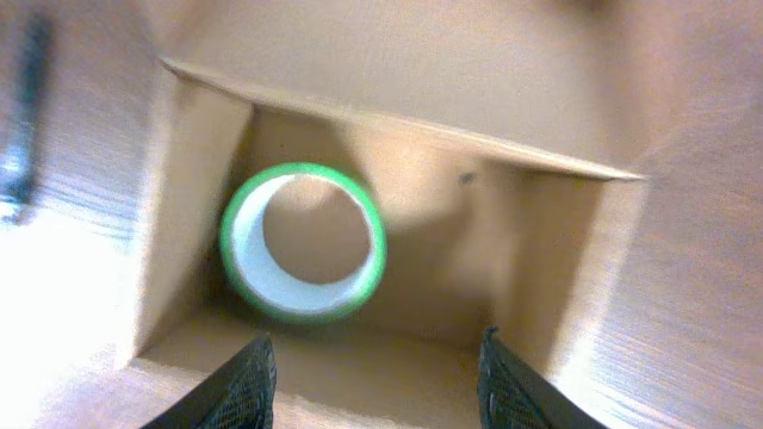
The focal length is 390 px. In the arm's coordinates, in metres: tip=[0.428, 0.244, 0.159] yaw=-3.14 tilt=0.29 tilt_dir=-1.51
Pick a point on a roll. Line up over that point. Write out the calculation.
Roll: at (303, 242)
Going straight down, the gripper lands at: (382, 246)
Gap right in the picture ≈ -0.053 m
Gap up in the picture ≈ -0.007 m
Picture right, in the arm's axes = (cos(yaw), sin(yaw)) = (cos(-3.14), sin(-3.14)) = (-1.000, -0.002)
Picture up, in the arm's axes = (-sin(yaw), cos(yaw)) = (0.002, -1.000)
Move = gap right × picture right + gap up × picture up = -0.053 × (-1.000, -0.002) + (-0.007) × (0.002, -1.000) = (0.053, 0.007) m
Target = tip + move = (0.428, 0.244) + (0.053, 0.007) = (0.481, 0.251) m
Length of the move = √(0.053² + 0.007²) = 0.053 m
Lined up before the move (within 0.02 m)? 0.053 ≥ 0.02, so no
